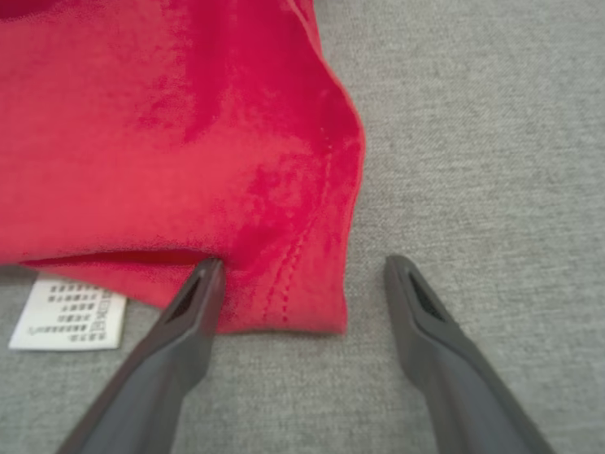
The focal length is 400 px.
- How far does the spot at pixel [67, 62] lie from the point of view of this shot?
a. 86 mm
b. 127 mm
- b.
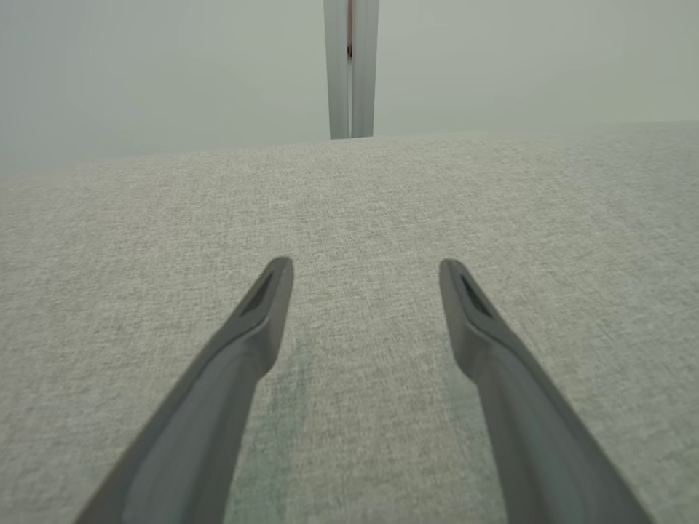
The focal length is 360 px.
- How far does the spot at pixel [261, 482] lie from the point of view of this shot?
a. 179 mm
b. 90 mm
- b.
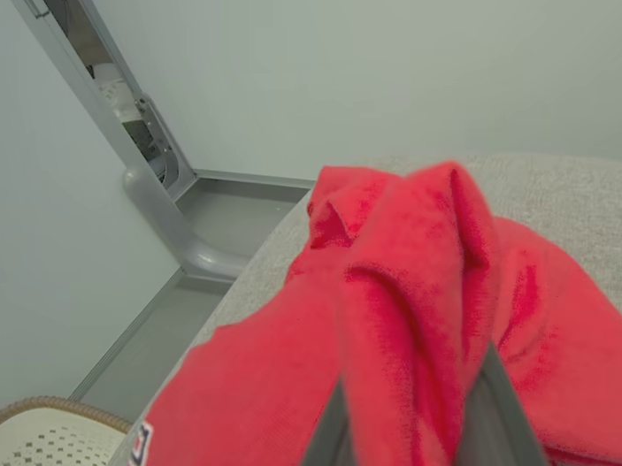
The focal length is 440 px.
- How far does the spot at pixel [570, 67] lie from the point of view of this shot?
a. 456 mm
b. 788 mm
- a.
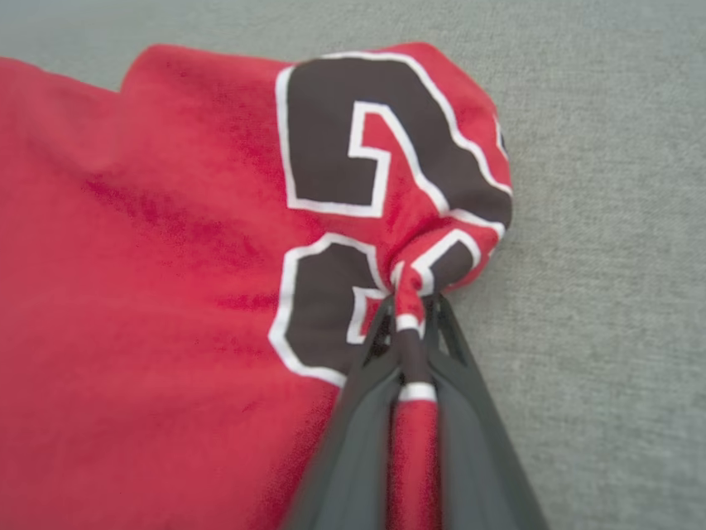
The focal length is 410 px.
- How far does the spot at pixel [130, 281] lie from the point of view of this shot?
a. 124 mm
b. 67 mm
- a.
